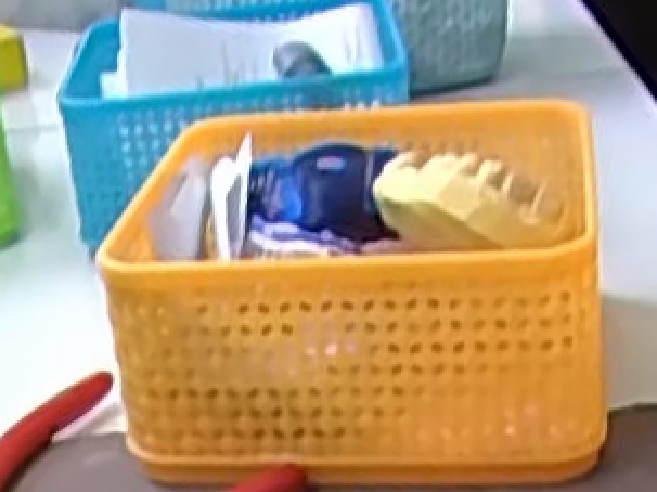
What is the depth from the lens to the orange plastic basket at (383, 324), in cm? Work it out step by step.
Edges: (101, 283), (601, 283)
True size across the line of sight: about 14.9 cm
Size in pixels = 601 - 101 = 500 px
Focal length: about 1520 px
Distance from the camera = focal length * true size / size in pixels = 1520 * 14.9 / 500 = 45.3 cm
